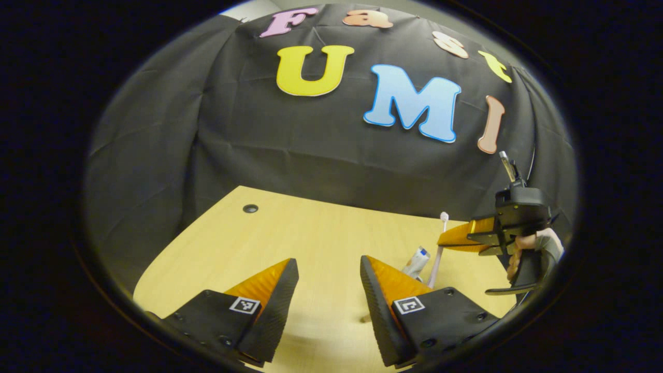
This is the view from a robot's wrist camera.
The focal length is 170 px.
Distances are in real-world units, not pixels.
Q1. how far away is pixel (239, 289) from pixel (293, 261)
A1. It's about 64mm.

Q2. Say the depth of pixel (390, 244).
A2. About 472mm from the camera.

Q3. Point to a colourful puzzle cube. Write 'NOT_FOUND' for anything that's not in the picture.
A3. NOT_FOUND

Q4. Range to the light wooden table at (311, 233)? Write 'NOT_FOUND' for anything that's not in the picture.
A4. About 470mm.

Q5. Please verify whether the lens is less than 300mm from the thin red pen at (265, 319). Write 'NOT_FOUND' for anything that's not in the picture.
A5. NOT_FOUND

